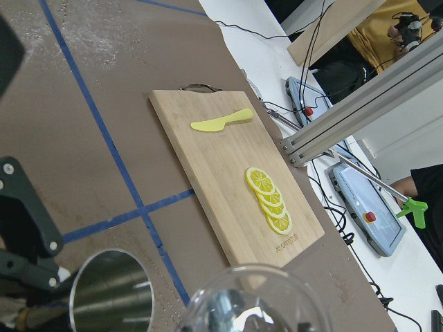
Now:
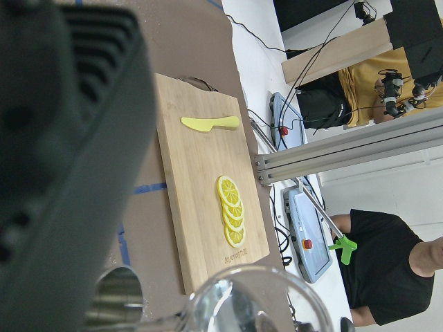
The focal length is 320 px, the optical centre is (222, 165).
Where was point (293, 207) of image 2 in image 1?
[342, 184]
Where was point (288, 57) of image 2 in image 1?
[292, 40]
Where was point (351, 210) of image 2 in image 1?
[412, 171]
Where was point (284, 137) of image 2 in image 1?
[310, 117]
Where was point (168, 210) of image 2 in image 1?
[202, 214]
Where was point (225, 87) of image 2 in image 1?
[229, 84]
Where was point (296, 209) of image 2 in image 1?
[346, 185]
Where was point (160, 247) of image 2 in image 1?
[204, 251]
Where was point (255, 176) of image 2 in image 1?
[286, 160]
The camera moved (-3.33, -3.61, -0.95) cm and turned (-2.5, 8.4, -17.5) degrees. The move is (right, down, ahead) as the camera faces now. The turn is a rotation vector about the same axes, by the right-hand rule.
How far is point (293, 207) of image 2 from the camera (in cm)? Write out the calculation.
Same point in image 1: (342, 184)
Lens distortion: small
With the camera's turn undone = (342, 184) rotated by (2.5, -8.4, 17.5) degrees = (283, 196)
Disparity in y = 196 - 207 = -11 px
Pixels from centre = 196 - 165 = 31 px
Depth = (focal length * move down - pixels from centre * move ahead) / disparity = (320 * (-3.61) - 31 * (-0.95)) / (-11) = (-1155.2 - (-29.45)) / (-11) = -1125.75 / (-11) = 102.3 cm
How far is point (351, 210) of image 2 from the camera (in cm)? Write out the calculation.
Same point in image 1: (412, 171)
Lens distortion: small
With the camera's turn undone = (412, 171) rotated by (2.5, -8.4, 17.5) degrees = (346, 203)
Disparity in y = 203 - 210 = -7 px, too small to triangulate
Depth by eye ≈ 160.1 cm
